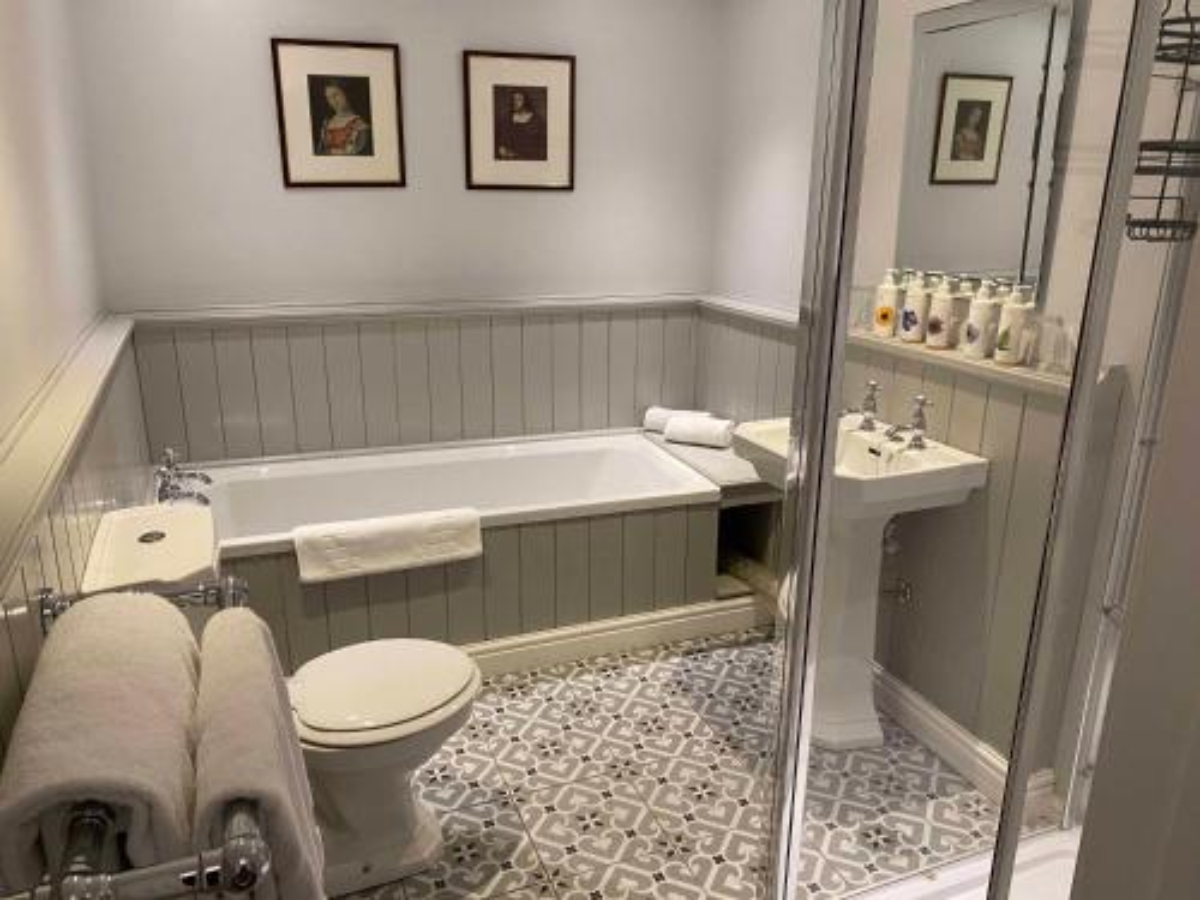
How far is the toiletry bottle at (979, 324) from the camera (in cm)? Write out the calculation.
Edges: (986, 279), (974, 358)
True span ≈ 20.0 cm
Apparent span = √((986 - 974)² + (358 - 279)²) = 80 px
Focal length ≈ 900 px
Depth = focal length · true span / apparent span = 900 · 20.0 / 80 = 225.0 cm
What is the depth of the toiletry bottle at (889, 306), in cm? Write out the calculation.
Edges: (892, 267), (883, 336)
True span ≈ 18.5 cm
Apparent span = √((892 - 883)² + (336 - 267)²) = 70 px
Depth = focal length · true span / apparent span = 900 · 18.5 / 70 = 237.9 cm
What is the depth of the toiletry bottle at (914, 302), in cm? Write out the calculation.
Edges: (918, 271), (910, 343)
True span ≈ 19.0 cm
Apparent span = √((918 - 910)² + (343 - 271)²) = 72 px
Depth = focal length · true span / apparent span = 900 · 19.0 / 72 = 237.5 cm
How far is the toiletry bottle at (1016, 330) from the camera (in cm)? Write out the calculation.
Edges: (1023, 286), (1010, 365)
True span ≈ 19.5 cm
Apparent span = √((1023 - 1010)² + (365 - 286)²) = 80 px
Depth = focal length · true span / apparent span = 900 · 19.5 / 80 = 219.4 cm
